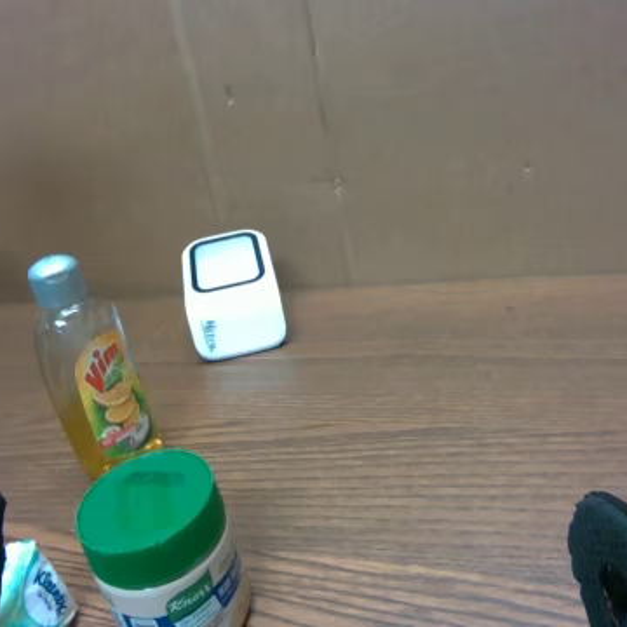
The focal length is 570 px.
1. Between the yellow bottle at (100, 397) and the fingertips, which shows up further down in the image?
the fingertips
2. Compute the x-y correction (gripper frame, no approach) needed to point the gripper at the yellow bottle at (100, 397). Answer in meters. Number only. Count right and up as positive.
-0.135, -0.137
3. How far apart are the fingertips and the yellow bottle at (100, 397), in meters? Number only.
0.311
